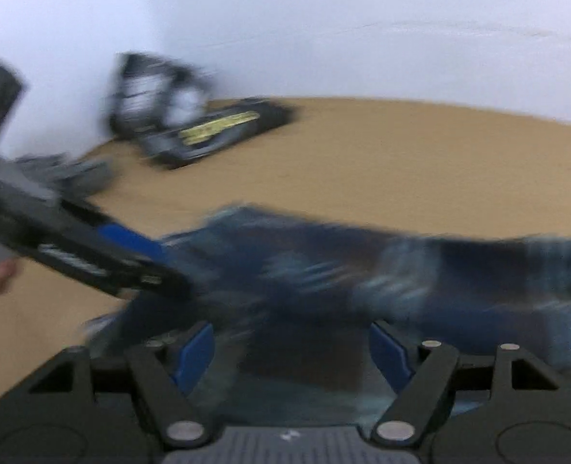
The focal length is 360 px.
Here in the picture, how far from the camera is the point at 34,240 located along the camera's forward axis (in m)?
0.177

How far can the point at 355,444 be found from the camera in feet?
0.174

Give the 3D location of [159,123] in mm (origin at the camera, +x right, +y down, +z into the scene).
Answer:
(-284, -250, 756)

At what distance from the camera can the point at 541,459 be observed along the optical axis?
4.1cm

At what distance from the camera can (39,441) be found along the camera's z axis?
0.157 ft

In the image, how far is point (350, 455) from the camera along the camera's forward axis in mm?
51

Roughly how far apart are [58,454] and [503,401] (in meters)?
0.089

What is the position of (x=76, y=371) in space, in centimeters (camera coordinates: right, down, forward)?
(-5.3, 3.3, 7.5)

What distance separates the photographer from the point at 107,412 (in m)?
0.059

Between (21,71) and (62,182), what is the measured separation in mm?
374

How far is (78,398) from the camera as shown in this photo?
0.199 ft

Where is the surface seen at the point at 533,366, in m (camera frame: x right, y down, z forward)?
(0.065, 0.033, 0.073)

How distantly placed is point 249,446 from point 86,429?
3.2 cm

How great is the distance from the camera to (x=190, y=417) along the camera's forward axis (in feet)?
0.201

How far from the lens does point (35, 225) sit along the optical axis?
17.5cm

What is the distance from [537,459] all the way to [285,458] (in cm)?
4.5
